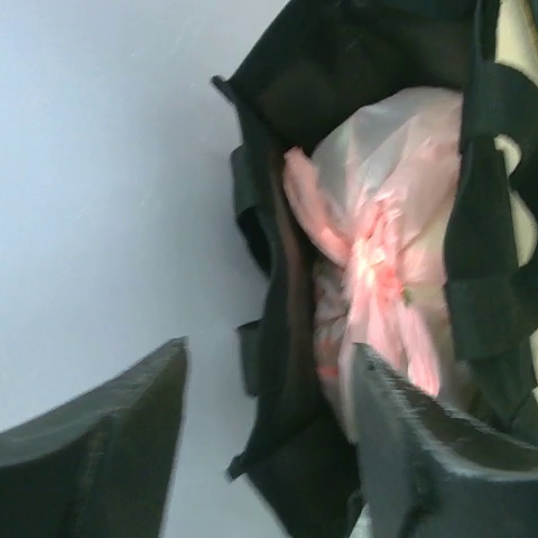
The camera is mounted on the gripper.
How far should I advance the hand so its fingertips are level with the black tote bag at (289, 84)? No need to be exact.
The black tote bag at (289, 84): 0.24 metres.
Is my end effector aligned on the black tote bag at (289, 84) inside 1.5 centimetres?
No
